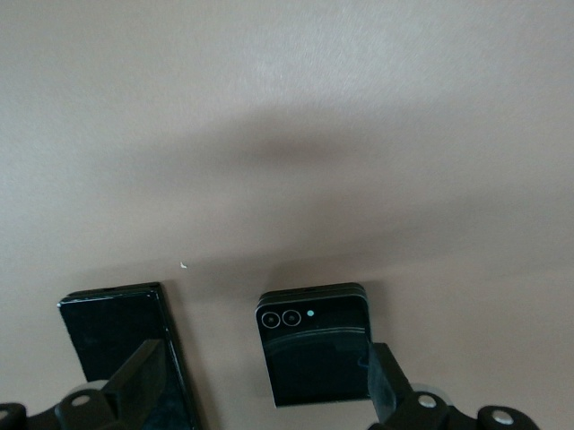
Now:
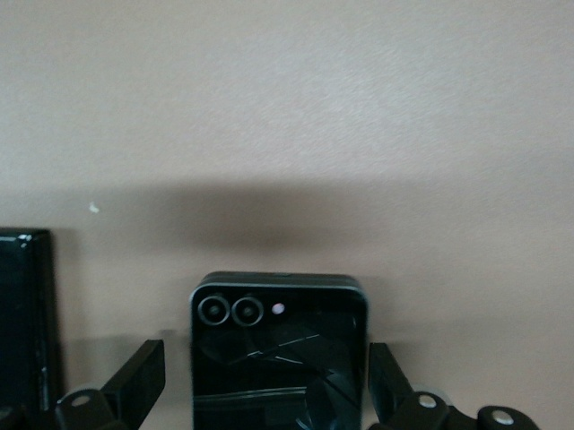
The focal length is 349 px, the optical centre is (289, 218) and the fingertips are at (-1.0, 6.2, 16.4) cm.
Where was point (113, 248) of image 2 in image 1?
[200, 288]
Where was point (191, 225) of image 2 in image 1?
[246, 267]
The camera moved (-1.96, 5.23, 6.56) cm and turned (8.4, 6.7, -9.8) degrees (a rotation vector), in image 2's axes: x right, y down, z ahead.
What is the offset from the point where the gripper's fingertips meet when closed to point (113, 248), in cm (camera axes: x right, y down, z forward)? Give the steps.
Match in image 1: (200, 288)
Lens distortion: small
With the camera's turn undone = (200, 288) rotated by (-8.4, -6.7, 9.8) degrees = (134, 326)
Parallax in y = 326 − 248 = 78 px
Pixels from centre = 326 − 218 = 108 px
Depth = (focal length × move down − pixels from centre × move ahead) ÷ parallax = (349 × 5.23 − 108 × 6.56) ÷ 78 = (1825.27 − 708.48) ÷ 78 = 1116.79 ÷ 78 = 14.3 cm
Right of the camera = (x − centre x) × depth ÷ focal length = (113 − 289) × 14.3 ÷ 349 = -7.2 cm
Down from the camera = (y − centre y) × depth ÷ focal length = (248 − 218) × 14.3 ÷ 349 = 1.2 cm
Offset = (right, down, depth) − fingertips = (-7.2, 1.2, 14.3) − (-1.0, 6.2, 16.4) = (-6.2, -5.0, -2.1) cm
Between the fingers? no
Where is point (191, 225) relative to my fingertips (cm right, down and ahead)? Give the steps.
Match in image 1: (246, 267)
Lens distortion: small
With the camera's turn undone = (246, 267) rotated by (-8.4, -6.7, 9.8) degrees = (189, 310)
Parallax in y = 310 − 225 = 85 px
Pixels from centre = 310 − 218 = 92 px
Depth = (focal length × move down − pixels from centre × move ahead) ÷ parallax = (349 × 5.23 − 92 × 6.56) ÷ 85 = (1825.27 − 603.52) ÷ 85 = 1221.75 ÷ 85 = 14.4 cm
Right of the camera = (x − centre x) × depth ÷ focal length = (191 − 289) × 14.4 ÷ 349 = -4.0 cm
Down from the camera = (y − centre y) × depth ÷ focal length = (225 − 218) × 14.4 ÷ 349 = 0.3 cm
Offset = (right, down, depth) − fingertips = (-4.0, 0.3, 14.4) − (-1.0, 6.2, 16.4) = (-3.0, -5.9, -2.0) cm
Between the fingers? no
